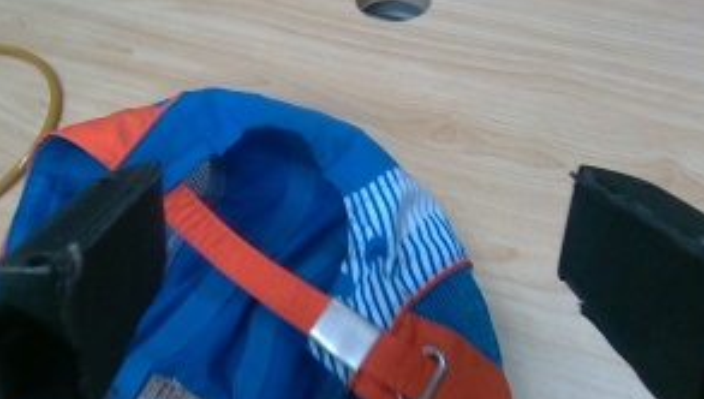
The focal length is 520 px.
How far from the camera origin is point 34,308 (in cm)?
6.3

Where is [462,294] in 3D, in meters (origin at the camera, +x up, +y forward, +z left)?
(-0.032, 0.185, -0.038)

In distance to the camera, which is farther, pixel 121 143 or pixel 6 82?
pixel 6 82

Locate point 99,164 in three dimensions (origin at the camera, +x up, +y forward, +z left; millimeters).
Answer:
(14, 198, 100)

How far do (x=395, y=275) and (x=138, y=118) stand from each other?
0.374 feet

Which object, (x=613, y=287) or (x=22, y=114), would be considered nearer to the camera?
(x=613, y=287)

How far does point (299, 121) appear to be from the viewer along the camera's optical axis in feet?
0.66

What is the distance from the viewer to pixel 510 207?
24.5 cm

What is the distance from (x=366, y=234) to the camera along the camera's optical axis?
18.4 centimetres

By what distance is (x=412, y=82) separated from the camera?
11.62 inches

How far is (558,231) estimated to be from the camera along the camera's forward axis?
0.24 meters

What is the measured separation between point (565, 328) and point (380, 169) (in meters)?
0.10

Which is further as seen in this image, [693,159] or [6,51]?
[6,51]

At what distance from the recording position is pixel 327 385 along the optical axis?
17.9cm

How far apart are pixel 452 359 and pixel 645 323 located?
0.09 metres

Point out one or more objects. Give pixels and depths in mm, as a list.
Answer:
- orange strap (277,284): 182 mm
- metal buckle (344,335): 170 mm

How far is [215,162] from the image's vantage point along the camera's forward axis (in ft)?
0.66

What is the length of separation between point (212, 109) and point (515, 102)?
0.17 metres
